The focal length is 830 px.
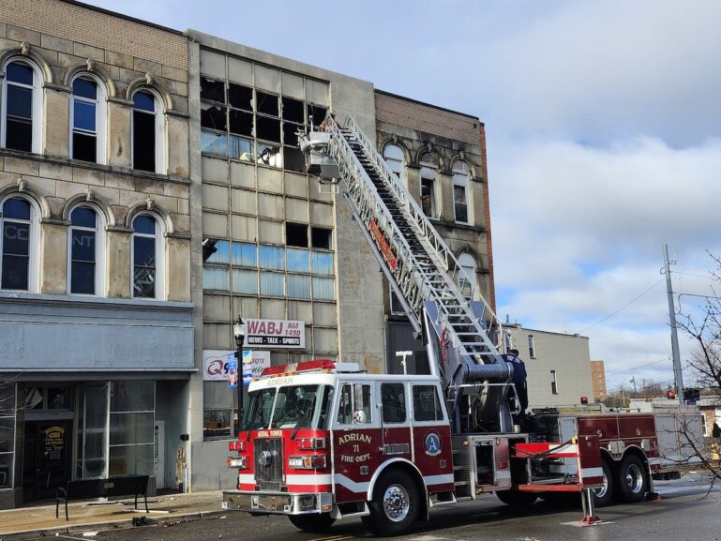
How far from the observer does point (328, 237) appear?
1092 inches

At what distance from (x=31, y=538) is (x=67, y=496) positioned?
4.11 feet

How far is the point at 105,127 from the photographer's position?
23.1 metres

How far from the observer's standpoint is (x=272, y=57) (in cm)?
2737

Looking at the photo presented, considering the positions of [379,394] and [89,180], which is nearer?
[379,394]

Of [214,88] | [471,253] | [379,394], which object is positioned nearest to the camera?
[379,394]

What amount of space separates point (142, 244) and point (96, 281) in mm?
1820

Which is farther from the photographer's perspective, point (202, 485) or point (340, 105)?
point (340, 105)

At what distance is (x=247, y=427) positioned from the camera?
13.6 m

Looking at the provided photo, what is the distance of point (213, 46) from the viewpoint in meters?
25.9

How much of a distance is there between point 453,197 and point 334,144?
803 cm

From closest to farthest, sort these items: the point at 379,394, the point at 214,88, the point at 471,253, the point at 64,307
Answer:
the point at 379,394
the point at 64,307
the point at 214,88
the point at 471,253

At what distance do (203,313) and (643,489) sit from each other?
515 inches

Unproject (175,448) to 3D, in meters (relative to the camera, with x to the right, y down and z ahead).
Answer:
(-5.25, 5.06, 23.52)

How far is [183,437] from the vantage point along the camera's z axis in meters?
23.0

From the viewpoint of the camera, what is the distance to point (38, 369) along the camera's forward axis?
20455mm

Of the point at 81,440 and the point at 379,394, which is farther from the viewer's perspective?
the point at 81,440

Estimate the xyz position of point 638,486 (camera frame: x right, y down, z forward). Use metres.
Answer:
(5.56, 4.32, 16.60)

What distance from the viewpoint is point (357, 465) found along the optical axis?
12664 millimetres

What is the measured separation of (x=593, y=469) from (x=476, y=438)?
214cm

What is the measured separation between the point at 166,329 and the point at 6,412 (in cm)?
467

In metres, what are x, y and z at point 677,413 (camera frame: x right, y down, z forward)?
(6.80, 3.06, 17.79)

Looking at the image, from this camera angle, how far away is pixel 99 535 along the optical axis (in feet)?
49.1
